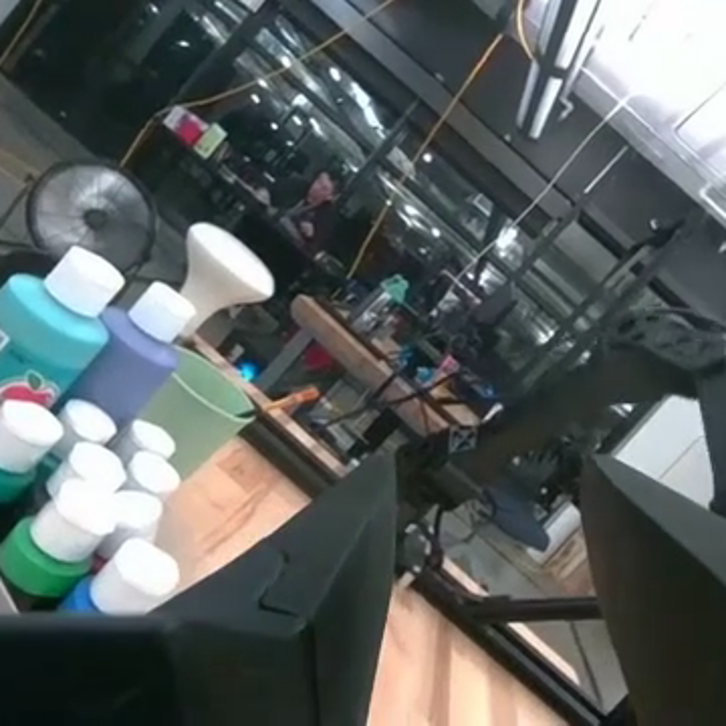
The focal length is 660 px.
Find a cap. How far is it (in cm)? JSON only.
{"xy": [83, 283], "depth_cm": 30.0}
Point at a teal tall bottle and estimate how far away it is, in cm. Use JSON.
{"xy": [25, 349], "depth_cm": 28.9}
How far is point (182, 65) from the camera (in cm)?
434.1
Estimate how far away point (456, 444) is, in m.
0.715
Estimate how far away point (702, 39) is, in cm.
315.8
